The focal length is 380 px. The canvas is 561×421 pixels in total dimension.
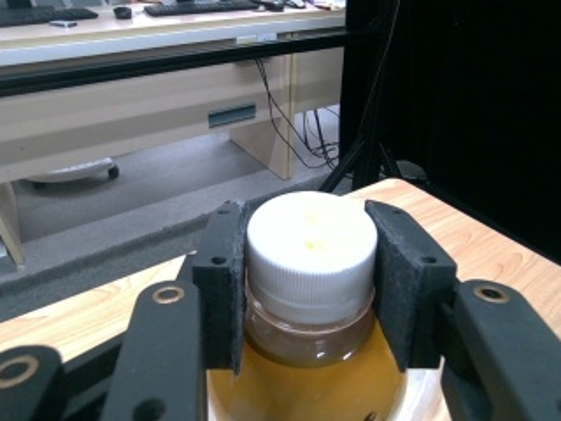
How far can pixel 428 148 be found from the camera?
165.0cm

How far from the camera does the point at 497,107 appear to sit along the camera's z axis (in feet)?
4.34

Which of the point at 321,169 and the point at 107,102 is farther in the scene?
the point at 321,169

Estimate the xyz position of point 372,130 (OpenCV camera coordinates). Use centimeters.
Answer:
(35.4, -30.8, 148.1)

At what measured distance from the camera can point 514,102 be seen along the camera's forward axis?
4.151 feet

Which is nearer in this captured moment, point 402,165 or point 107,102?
point 107,102

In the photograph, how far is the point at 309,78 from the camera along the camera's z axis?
1658mm

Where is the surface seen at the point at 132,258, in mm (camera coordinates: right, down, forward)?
(-554, 180, 1400)

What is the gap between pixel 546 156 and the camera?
1231 mm

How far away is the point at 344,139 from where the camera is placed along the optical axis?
155.2 cm

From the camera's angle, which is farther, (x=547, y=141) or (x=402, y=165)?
(x=402, y=165)

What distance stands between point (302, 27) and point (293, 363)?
1.51m

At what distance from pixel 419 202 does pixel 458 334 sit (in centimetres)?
59.9

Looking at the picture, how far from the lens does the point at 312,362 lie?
79 mm

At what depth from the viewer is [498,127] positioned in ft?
4.38

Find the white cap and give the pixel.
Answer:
(311,244)

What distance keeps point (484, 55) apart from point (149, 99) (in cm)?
116.6

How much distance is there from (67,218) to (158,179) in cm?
45.1
